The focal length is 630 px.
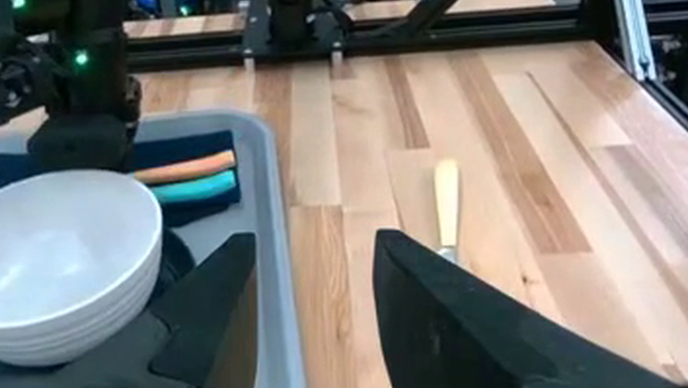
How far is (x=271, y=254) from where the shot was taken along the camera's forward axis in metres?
0.47

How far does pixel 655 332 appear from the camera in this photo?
42.4 centimetres

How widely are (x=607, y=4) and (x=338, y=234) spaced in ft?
1.53

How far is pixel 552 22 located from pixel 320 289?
20.26 inches

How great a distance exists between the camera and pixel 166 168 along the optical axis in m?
0.54

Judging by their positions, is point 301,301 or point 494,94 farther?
point 494,94

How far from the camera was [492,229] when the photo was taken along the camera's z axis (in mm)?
509

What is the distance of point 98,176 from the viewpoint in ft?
1.40

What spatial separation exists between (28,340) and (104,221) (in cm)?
11.8

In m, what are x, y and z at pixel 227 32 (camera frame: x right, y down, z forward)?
(-0.157, -0.216, 0.820)

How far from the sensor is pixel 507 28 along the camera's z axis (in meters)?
0.78

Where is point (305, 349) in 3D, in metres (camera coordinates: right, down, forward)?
(-0.026, 0.100, 0.414)

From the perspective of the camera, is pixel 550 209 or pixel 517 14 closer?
pixel 550 209

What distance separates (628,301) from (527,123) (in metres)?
0.23

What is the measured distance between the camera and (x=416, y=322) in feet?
0.28

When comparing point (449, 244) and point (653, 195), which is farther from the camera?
point (653, 195)

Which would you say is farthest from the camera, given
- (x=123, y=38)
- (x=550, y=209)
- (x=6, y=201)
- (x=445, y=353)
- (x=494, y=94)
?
(x=494, y=94)

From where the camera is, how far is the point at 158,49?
2.595 feet

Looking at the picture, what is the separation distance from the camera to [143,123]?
23.74 inches

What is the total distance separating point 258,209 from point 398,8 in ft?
1.53

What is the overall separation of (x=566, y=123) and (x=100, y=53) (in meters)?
0.43

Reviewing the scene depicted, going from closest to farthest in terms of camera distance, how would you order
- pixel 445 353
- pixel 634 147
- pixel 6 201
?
pixel 445 353
pixel 6 201
pixel 634 147

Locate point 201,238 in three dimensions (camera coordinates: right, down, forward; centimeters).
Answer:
(-11.4, 3.6, 49.7)
